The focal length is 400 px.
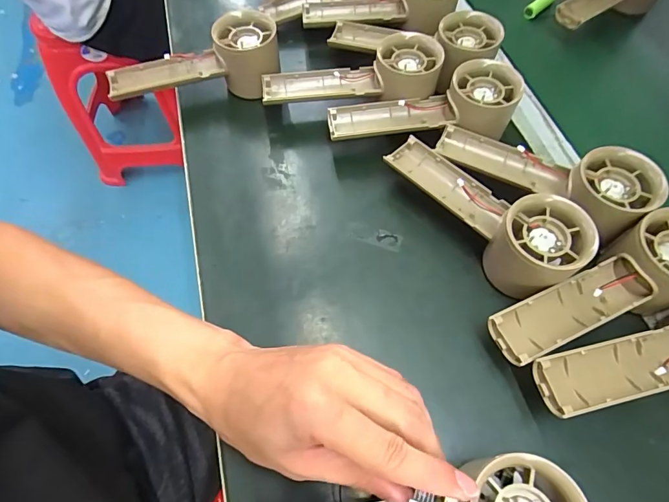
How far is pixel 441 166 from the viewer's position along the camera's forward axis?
0.322 metres

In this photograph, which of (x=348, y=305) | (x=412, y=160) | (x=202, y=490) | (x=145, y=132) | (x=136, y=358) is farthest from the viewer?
(x=145, y=132)

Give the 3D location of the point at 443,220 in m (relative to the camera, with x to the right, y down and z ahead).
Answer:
(0.092, -0.025, 0.340)

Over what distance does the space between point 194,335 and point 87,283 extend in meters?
0.091

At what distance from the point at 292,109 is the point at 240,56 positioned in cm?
6.3

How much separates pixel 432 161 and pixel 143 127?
145.9 centimetres

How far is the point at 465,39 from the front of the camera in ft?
1.218

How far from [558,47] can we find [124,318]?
0.569 metres

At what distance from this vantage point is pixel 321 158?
1.204 feet

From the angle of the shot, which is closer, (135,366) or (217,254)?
(135,366)

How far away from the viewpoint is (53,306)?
0.265 metres

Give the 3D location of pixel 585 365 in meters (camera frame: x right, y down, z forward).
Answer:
(0.156, 0.071, 0.249)

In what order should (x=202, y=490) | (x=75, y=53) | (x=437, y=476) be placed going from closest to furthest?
(x=437, y=476) < (x=202, y=490) < (x=75, y=53)

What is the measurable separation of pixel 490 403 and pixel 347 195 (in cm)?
19.1

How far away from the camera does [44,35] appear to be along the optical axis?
0.944 metres

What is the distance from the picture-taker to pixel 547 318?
266 mm

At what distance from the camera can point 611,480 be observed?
0.791 feet

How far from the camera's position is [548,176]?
1.041 ft

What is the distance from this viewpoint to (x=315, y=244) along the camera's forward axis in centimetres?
31.9

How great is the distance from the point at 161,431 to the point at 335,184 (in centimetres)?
31.7

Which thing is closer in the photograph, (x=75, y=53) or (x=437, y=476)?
(x=437, y=476)

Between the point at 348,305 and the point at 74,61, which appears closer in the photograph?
the point at 348,305

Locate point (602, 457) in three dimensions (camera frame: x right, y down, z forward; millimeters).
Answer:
(164, 126, 246)
